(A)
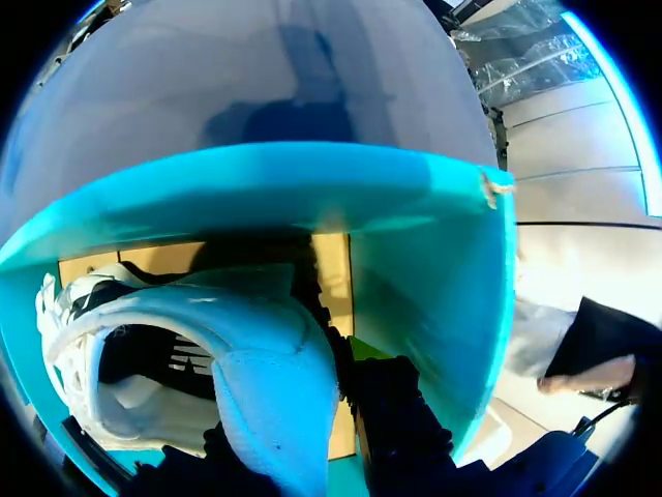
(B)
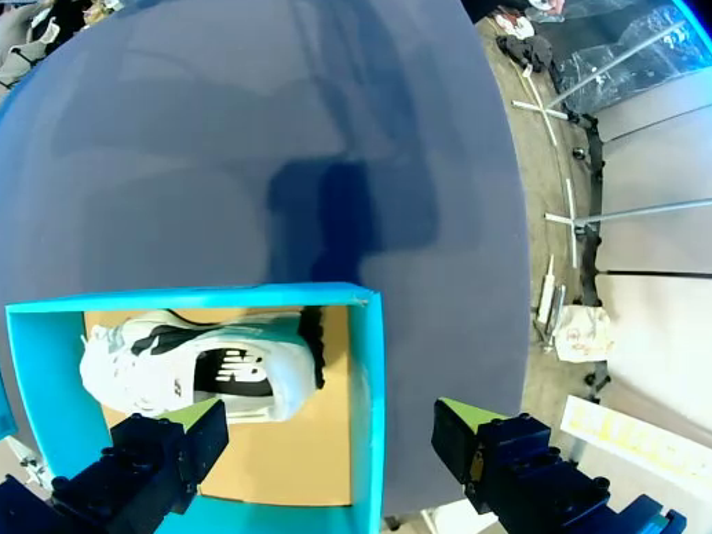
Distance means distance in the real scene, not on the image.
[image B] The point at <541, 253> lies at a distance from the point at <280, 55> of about 1.345 metres.
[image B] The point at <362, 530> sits 0.191 metres from the camera.
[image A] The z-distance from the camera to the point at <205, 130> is 0.147 metres.
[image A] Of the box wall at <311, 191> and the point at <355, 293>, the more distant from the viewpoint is the point at <355, 293>.
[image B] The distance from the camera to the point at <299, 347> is 0.214 metres.
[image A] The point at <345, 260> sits 0.177 metres from the camera.
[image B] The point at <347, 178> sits 0.309 metres from the camera.
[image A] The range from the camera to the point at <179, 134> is 0.141 metres.
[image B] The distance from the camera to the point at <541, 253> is 1.195 metres.
